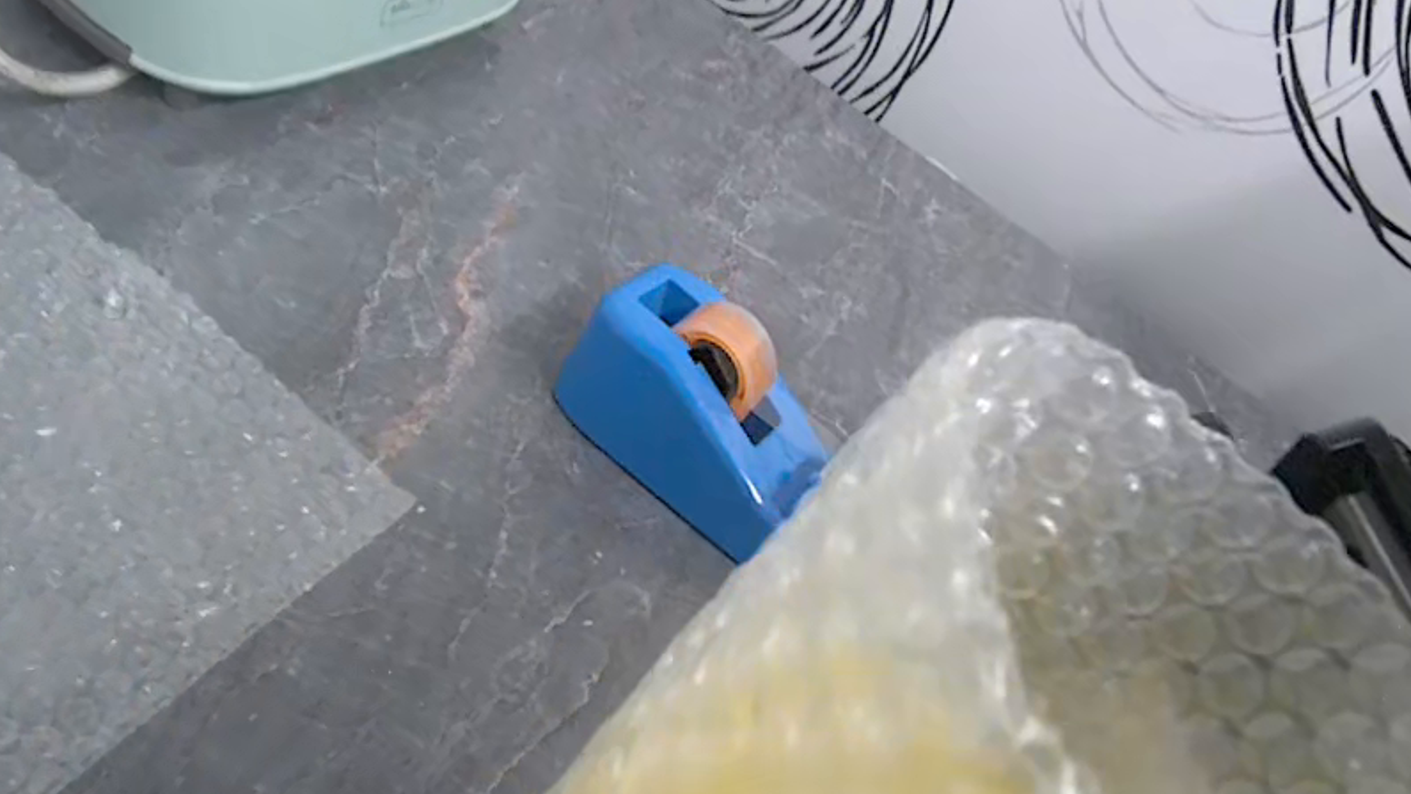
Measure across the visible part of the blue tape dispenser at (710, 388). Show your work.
Real size ≈ 6.9 cm
Edges: (636, 477), (762, 328)
Size in pixels = sqrt((762 - 636)^2 + (477 - 328)^2) = 195 px
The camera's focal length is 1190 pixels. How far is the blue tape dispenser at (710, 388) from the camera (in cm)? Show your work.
Distance = focal length * real size / size in pixels = 1190 * 6.9 / 195 = 42.1 cm
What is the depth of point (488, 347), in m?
0.45
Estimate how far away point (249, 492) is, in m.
0.37
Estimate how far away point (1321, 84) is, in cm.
66.2
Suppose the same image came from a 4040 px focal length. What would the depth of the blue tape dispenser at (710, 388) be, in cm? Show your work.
Distance = focal length * real size / size in pixels = 4040 * 6.9 / 195 = 143.0 cm
